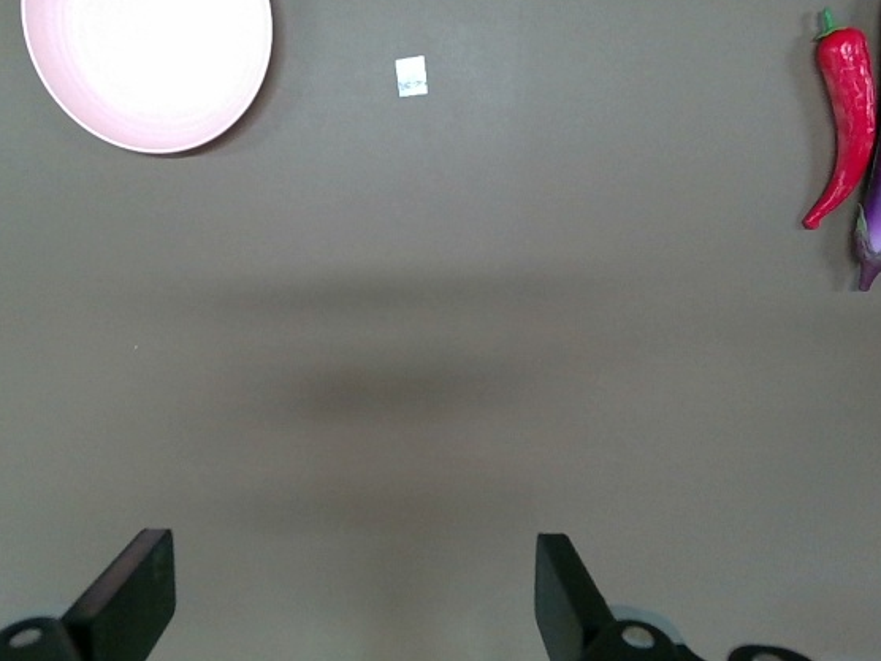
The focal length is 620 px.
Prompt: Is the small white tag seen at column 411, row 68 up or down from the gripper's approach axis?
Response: up

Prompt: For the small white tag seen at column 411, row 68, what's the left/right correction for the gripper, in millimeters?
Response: right: 22 mm

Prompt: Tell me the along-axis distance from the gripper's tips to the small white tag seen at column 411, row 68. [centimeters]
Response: 36.8 cm

